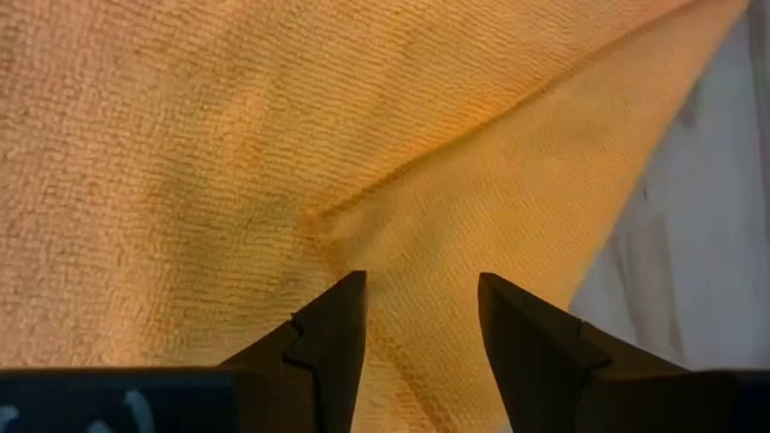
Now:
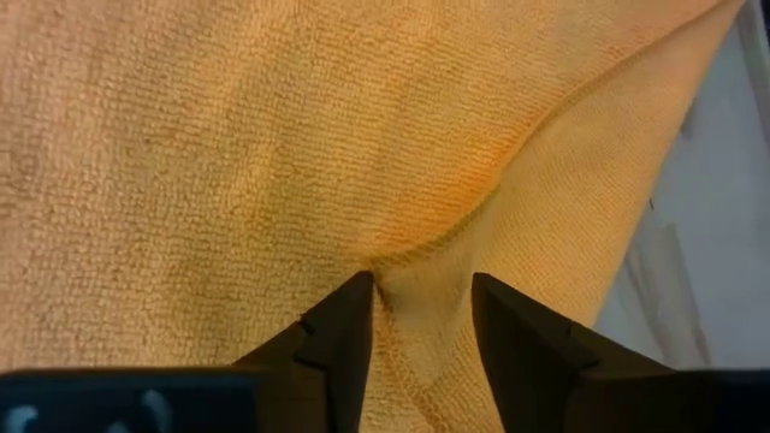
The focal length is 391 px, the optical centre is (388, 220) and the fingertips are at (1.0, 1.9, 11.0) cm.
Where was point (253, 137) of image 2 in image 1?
[251, 65]
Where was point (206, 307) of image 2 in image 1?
[186, 232]
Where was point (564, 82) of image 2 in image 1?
[571, 51]
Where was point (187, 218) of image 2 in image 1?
[173, 138]
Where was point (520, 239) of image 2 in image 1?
[512, 204]
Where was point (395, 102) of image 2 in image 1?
[401, 48]
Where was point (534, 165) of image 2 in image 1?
[531, 131]
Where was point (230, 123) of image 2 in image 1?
[229, 46]
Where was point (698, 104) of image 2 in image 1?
[701, 90]
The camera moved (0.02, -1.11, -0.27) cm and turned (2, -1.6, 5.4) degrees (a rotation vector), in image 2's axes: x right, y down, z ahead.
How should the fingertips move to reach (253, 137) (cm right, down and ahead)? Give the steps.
Match in image 1: (251, 65)
Lens distortion: small
Without the rotation = (251, 65) rotated by (-2, 1.6, -5.4) degrees = (252, 95)
Shift in y = 95 - 137 = -42 px
Pixels from centre = 95 - 220 = -125 px
Depth = (focal length * move down - pixels from centre * move ahead) / shift = (391 * (-1.11) - (-125) * (-0.27)) / (-42) = (-434.01 - 33.75) / (-42) = -467.76 / (-42) = 11.1 cm
Right of the camera = (x - centre x) * depth / focal length = (253 - 388) * 11.1 / 391 = -3.8 cm
Down from the camera = (y - centre y) * depth / focal length = (137 - 220) * 11.1 / 391 = -2.4 cm
From the fingertips = (right, down, depth) - fingertips = (-3.8, -2.4, 11.1) - (1.0, 1.9, 11.0) = (-4.8, -4.3, 0.1) cm
Between the fingers? no
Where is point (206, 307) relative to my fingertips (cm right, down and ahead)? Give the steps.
Match in image 1: (186, 232)
Lens distortion: small
Without the rotation = (186, 232) rotated by (-2, 1.6, -5.4) degrees = (202, 264)
Shift in y = 264 - 307 = -43 px
Pixels from centre = 264 - 220 = 44 px
Depth = (focal length * move down - pixels from centre * move ahead) / shift = (391 * (-1.11) - 44 * (-0.27)) / (-43) = (-434.01 - (-11.88)) / (-43) = -422.13 / (-43) = 9.8 cm
Right of the camera = (x - centre x) * depth / focal length = (206 - 388) * 9.8 / 391 = -4.6 cm
Down from the camera = (y - centre y) * depth / focal length = (307 - 220) * 9.8 / 391 = 2.2 cm
From the fingertips = (right, down, depth) - fingertips = (-4.6, 2.2, 9.8) - (1.0, 1.9, 11.0) = (-5.6, 0.3, -1.2) cm
Between the fingers? no
